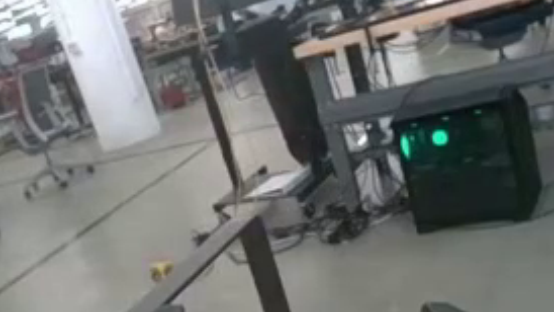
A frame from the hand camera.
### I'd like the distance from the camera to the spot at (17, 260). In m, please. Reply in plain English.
It's 3.94 metres away.

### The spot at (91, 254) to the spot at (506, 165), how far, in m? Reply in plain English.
That's roughly 2.29 metres.

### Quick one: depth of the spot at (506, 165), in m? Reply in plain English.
It's roughly 2.60 metres from the lens.

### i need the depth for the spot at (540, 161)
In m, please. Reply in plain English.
That's 3.14 metres.

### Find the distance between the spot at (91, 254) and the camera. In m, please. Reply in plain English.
3.69 metres, roughly.

